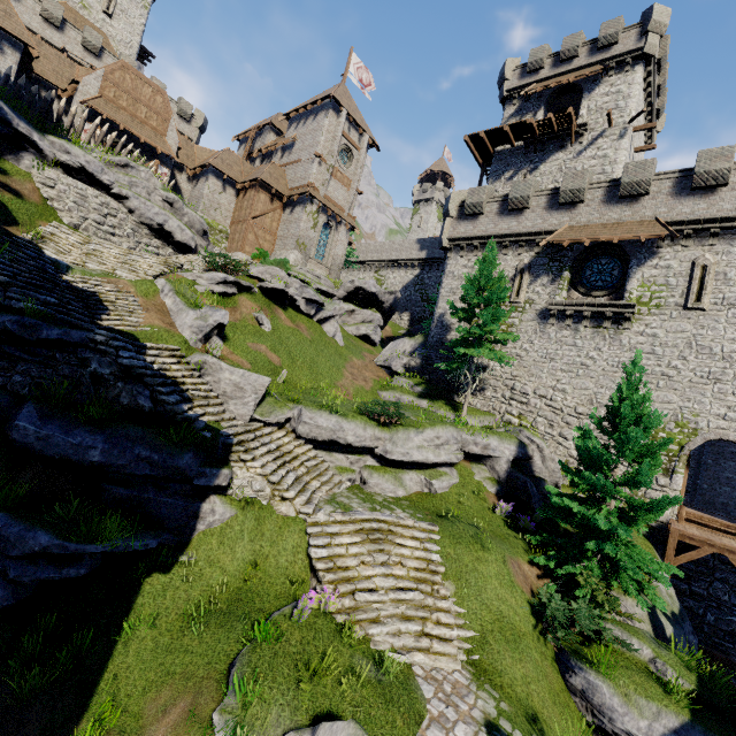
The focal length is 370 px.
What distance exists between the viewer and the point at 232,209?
33.5 meters

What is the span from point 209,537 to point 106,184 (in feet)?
64.5

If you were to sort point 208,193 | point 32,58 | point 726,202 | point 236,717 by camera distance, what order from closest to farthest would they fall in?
point 236,717 → point 726,202 → point 32,58 → point 208,193

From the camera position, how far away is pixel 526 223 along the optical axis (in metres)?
23.1

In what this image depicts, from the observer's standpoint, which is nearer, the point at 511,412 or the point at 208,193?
the point at 511,412

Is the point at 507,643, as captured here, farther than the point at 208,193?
No

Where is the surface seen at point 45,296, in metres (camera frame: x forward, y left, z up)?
(10.59, 9.29, 2.07)

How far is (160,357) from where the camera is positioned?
12.5 meters

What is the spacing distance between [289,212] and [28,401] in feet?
95.3

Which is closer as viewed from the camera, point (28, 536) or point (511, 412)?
point (28, 536)

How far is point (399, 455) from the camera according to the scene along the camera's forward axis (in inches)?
568

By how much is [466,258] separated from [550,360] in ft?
30.3

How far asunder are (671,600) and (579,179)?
20848 millimetres

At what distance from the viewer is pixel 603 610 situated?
10.6m

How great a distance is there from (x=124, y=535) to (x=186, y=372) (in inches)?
242

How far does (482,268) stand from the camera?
65.4 ft

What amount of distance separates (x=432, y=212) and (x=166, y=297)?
220 feet

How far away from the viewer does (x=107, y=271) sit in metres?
15.4

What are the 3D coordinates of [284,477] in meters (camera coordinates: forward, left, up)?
(11.44, 2.59, -3.41)

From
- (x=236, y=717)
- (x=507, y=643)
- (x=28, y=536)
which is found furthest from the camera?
(x=507, y=643)

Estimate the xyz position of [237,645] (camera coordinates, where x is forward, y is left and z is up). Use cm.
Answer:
(732, 260, -553)

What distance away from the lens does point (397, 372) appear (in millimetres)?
25359

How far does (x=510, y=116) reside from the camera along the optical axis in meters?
31.7
